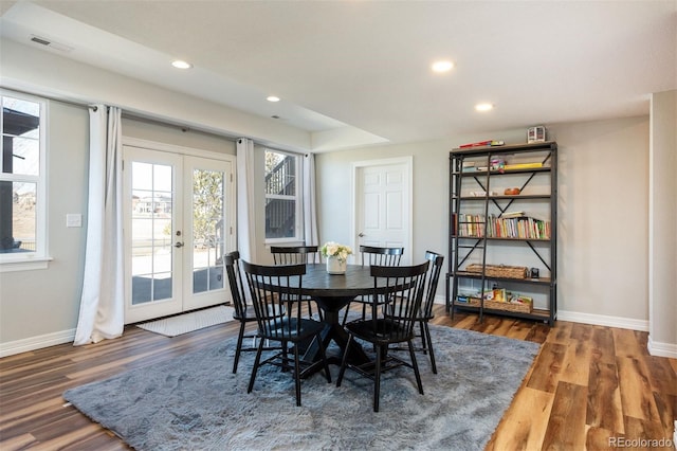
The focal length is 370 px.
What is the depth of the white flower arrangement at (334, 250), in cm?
314.1
